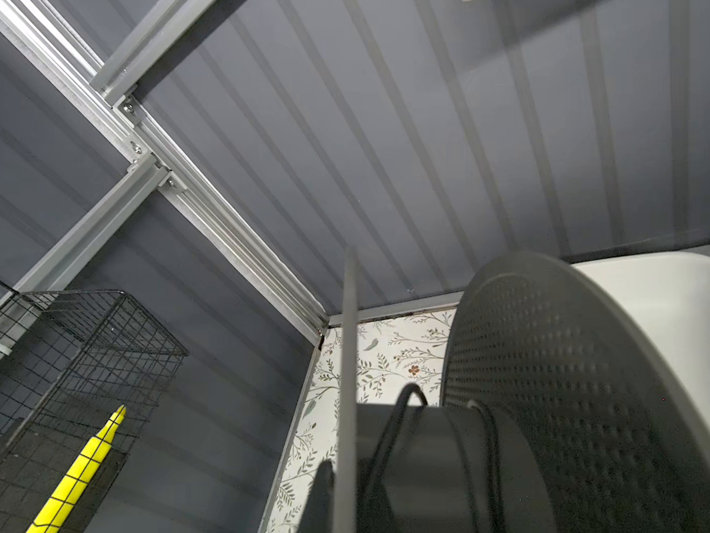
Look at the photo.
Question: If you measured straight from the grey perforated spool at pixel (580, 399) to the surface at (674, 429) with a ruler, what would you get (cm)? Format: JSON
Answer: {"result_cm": 2.6}

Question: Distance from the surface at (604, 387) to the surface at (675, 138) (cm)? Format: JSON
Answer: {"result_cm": 39.0}

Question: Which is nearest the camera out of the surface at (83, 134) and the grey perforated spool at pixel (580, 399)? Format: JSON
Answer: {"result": "grey perforated spool at pixel (580, 399)"}

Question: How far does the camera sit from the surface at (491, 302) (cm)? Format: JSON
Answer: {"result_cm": 15.3}

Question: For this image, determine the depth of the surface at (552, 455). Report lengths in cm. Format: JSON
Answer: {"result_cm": 10.2}

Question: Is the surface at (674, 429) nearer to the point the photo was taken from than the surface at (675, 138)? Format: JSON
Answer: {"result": true}

